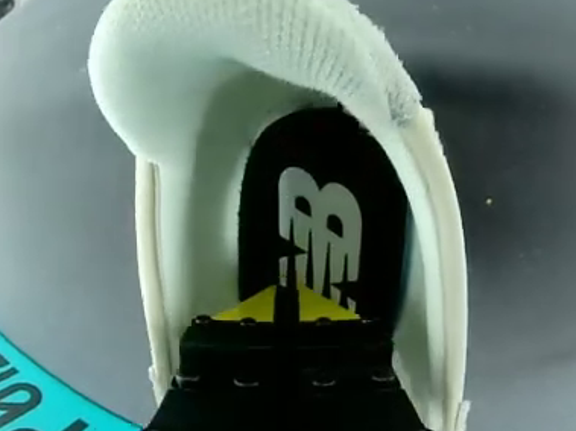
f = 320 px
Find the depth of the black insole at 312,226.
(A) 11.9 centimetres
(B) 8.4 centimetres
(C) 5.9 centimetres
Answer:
(A) 11.9 centimetres
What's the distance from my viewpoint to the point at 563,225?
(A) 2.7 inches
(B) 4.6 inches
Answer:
(B) 4.6 inches
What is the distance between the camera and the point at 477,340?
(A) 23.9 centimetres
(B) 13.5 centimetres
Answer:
(B) 13.5 centimetres
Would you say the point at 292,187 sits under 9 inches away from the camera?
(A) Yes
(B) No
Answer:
(A) Yes
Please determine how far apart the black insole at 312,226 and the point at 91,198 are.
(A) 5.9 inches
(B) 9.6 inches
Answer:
(A) 5.9 inches
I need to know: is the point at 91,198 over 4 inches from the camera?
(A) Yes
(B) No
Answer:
(A) Yes
